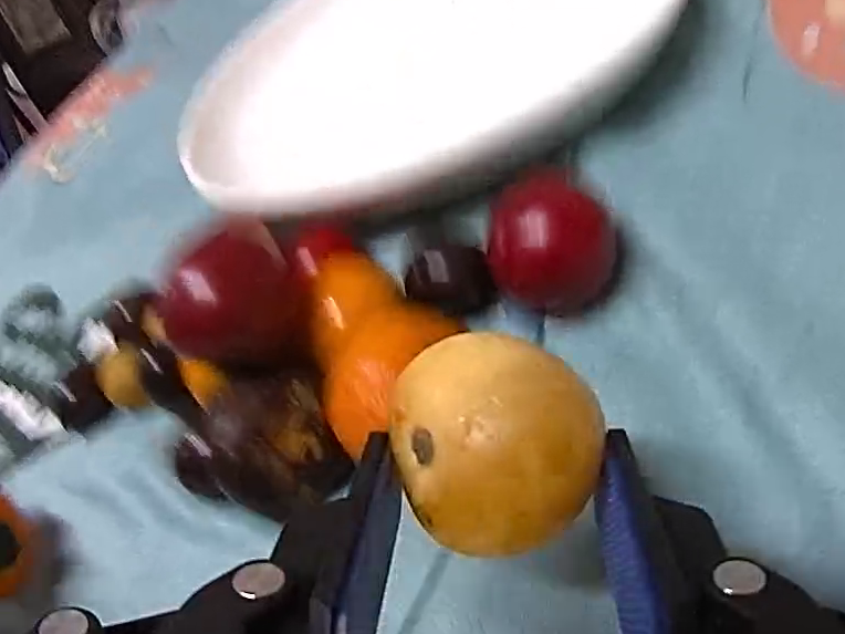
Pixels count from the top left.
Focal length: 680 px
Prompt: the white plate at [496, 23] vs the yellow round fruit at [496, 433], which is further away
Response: The white plate

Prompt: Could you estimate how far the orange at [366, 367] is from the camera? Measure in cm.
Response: 16.4 cm

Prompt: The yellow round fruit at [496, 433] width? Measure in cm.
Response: 3.4 cm

